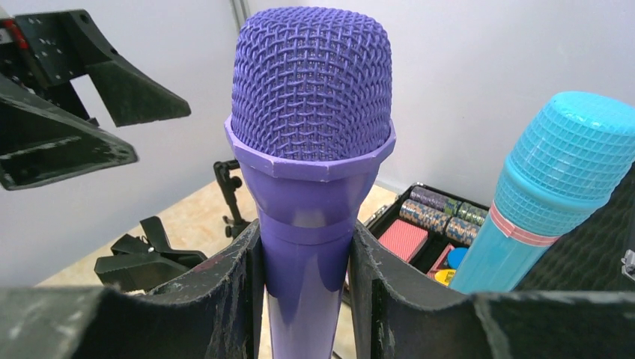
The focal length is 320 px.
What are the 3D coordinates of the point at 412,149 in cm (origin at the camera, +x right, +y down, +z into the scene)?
(19.2, -6.5, 65.9)

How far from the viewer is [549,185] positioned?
14.0 cm

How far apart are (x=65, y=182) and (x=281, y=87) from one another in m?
0.758

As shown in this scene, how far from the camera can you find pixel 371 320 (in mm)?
83

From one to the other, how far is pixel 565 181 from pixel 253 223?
5.24 inches

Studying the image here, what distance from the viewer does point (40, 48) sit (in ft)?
0.789

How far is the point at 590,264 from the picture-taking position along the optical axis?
0.310 meters

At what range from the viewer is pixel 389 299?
2.58 inches

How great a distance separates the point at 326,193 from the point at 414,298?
0.113 ft

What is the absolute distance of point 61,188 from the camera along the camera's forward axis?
644 mm

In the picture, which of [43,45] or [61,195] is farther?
[61,195]

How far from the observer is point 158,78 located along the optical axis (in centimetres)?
70.4

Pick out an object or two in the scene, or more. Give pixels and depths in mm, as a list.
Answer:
- black clip (146, 257): 203 mm

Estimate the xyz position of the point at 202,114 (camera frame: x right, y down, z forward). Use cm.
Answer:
(-28.8, -16.9, 80.8)

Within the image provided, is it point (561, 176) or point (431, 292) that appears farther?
point (561, 176)

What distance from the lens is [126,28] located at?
0.629 m

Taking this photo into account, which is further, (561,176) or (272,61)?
(561,176)

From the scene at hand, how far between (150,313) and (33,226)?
0.798 metres
